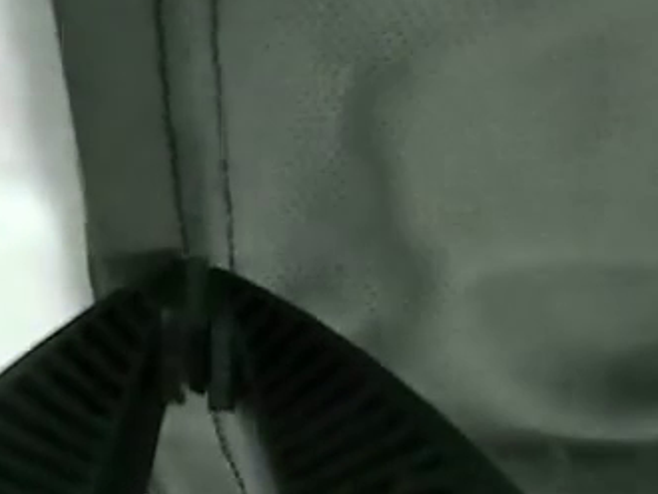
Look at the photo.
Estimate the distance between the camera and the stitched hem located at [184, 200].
approx. 13 cm
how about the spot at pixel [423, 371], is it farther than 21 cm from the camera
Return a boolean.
false
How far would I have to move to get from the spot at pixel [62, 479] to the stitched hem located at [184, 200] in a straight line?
approx. 5 cm
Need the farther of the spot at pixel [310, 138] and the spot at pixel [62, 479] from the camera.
the spot at pixel [310, 138]
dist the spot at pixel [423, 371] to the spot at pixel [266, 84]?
approx. 6 cm
